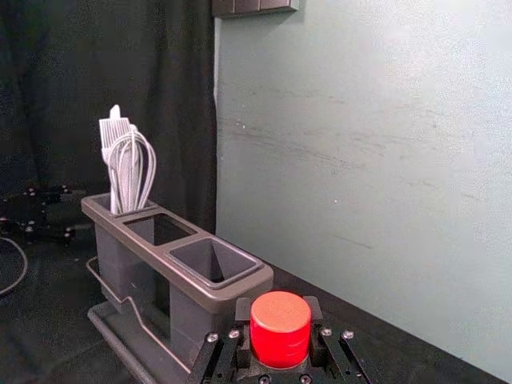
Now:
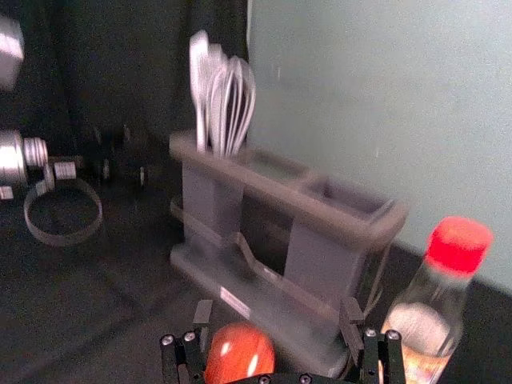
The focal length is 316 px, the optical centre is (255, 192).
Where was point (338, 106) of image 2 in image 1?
[298, 157]
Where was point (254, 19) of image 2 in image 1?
[220, 77]
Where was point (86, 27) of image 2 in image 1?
[57, 88]
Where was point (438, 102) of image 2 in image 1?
[386, 153]
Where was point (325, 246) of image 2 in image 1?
[192, 311]
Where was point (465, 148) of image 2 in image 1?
[415, 197]
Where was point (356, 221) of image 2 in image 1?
[205, 287]
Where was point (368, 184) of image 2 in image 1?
[330, 232]
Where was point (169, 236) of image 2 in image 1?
[98, 291]
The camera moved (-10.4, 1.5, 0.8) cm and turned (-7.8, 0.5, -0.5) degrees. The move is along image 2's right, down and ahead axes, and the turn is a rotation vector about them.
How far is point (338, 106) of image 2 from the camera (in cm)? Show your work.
Match in image 1: (298, 157)
Lens distortion: small
Corrected for the turn = (298, 157) rotated by (7.8, -0.5, 0.5) degrees = (297, 113)
Parallax in x = 297 - 338 = -41 px
Pixels from centre = 297 - 255 = 42 px
Depth = (focal length · move right - pixels from centre · move ahead) / parallax = (316 · (-10.4) - 42 · 0.8) / (-41) = (-3286.4 - 33.6) / (-41) = -3320 / (-41) = 81.0 cm
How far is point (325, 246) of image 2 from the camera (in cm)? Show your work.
Match in image 1: (192, 311)
Lens distortion: small
Corrected for the turn = (192, 311) rotated by (7.8, -0.5, 0.5) degrees = (191, 264)
Parallax in x = 191 - 325 = -134 px
Pixels from centre = 191 - 255 = -64 px
Depth = (focal length · move right - pixels from centre · move ahead) / parallax = (316 · (-10.4) - (-64) · 0.8) / (-134) = (-3286.4 - (-51.2)) / (-134) = -3235.2 / (-134) = 24.1 cm
